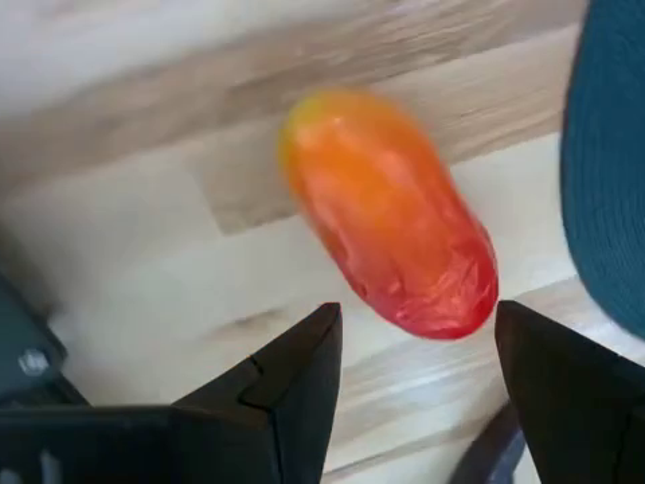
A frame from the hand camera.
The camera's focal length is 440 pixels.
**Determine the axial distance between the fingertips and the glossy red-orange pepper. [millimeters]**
40mm.

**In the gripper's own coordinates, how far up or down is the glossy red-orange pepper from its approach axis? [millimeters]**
Up 14mm.

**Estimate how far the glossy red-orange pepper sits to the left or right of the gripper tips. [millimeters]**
Left 5mm.

